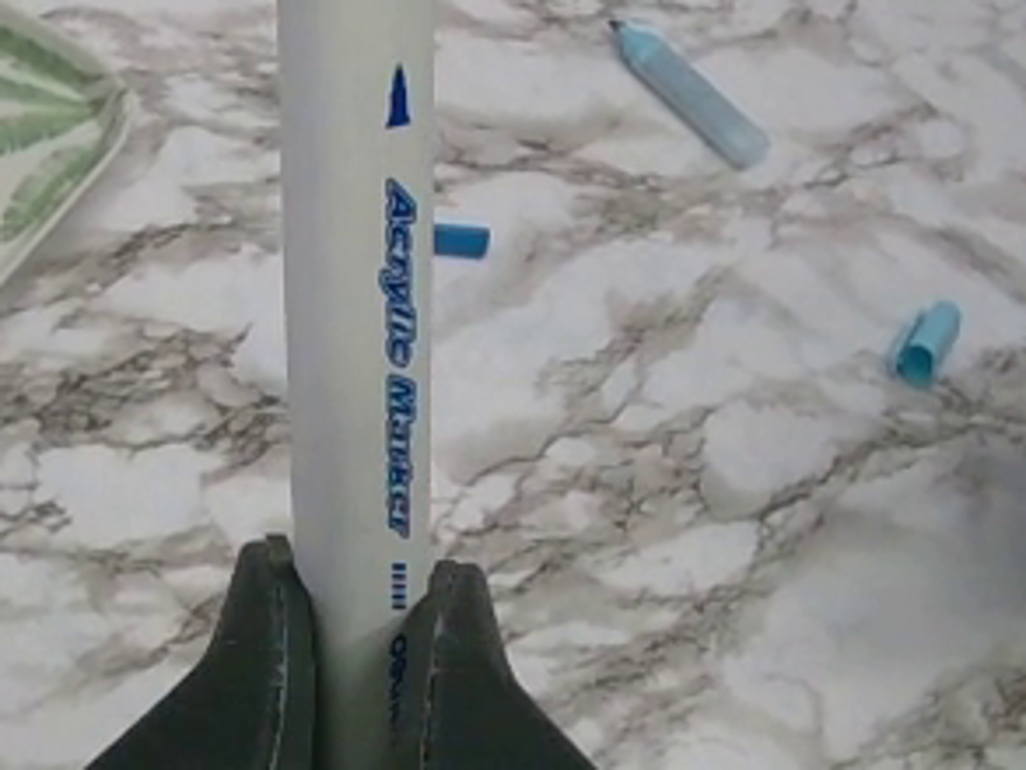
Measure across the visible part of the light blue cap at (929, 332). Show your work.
Physical size ~ 4.3 cm
Edge pixels: (903, 380), (947, 301)
Size in the image = sqrt((947 - 903)**2 + (380 - 301)**2) = 90 px
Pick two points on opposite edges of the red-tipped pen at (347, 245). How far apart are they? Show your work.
Physical size ~ 1.2 cm
Edge pixels: (285, 245), (432, 245)
Size in the image = 432 - 285 = 147 px
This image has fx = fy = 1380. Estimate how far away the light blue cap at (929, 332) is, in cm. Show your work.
Distance = focal length * physical size / size in the image = 1380 * 4.3 / 90 = 65.9 cm
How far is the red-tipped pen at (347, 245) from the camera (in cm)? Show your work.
Distance = focal length * physical size / size in the image = 1380 * 1.2 / 147 = 11.3 cm
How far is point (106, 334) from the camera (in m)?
0.511
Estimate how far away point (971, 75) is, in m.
0.778
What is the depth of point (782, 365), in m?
0.608
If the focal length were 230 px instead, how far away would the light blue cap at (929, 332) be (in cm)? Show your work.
Distance = focal length * physical size / size in the image = 230 * 4.3 / 90 = 11.0 cm
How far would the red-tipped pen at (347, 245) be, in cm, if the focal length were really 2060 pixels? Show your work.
Distance = focal length * physical size / size in the image = 2060 * 1.2 / 147 = 16.8 cm
